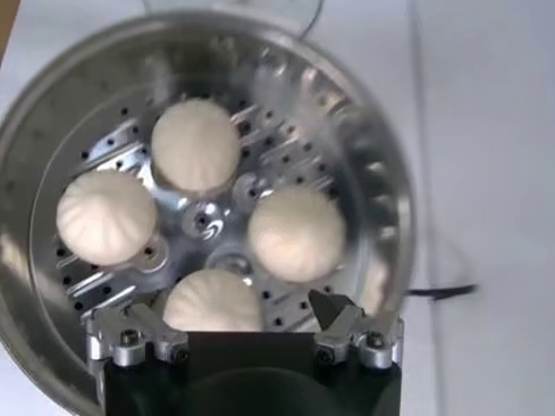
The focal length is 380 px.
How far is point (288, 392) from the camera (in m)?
0.13
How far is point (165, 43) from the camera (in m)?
0.31
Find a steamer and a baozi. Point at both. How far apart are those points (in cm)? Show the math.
Steamer: pixel (26, 169), depth ≈ 28.9 cm
Baozi: pixel (212, 297), depth ≈ 26.9 cm
Offset in the image plane ≈ 17.2 cm
Depth offset = 28.9 - 26.9 = 2.0 cm
Straight-line distance = sqrt(offset in the image plane^2 + depth offset^2) = sqrt(17.2^2 + 2.0^2) = 17.3 cm
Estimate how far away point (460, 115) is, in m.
0.53
